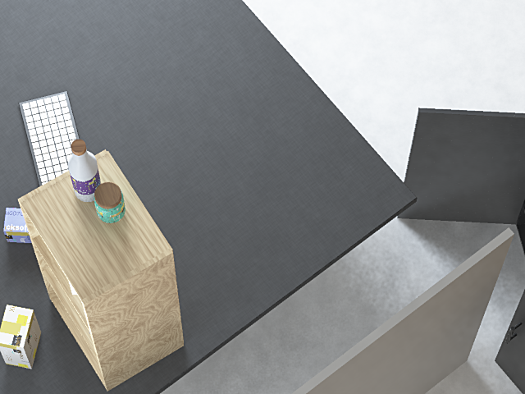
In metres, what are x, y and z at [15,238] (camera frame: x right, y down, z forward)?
(-0.615, 0.103, 4.494)

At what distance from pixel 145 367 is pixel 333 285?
0.95 m

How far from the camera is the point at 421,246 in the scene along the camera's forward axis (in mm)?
5238

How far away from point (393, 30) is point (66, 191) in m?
1.90

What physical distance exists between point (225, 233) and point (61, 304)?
17.58 inches

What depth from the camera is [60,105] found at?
4648 mm

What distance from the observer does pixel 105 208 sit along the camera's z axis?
3.77m

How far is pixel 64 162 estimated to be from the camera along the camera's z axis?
15.051ft

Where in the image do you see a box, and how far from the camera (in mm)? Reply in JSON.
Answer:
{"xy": [19, 336], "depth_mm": 4245}

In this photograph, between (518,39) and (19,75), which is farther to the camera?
(518,39)

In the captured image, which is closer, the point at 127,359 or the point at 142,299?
the point at 142,299

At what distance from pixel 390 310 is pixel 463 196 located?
0.39 m

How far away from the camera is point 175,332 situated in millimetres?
4292

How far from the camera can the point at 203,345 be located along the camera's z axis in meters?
4.42

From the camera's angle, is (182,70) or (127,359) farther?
(182,70)

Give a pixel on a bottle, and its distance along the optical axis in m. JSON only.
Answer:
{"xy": [83, 171], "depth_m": 3.717}

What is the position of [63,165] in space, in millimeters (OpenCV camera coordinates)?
(-506, -80, 4582)

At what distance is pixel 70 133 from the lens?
4.62 meters

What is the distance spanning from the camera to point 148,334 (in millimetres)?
4185
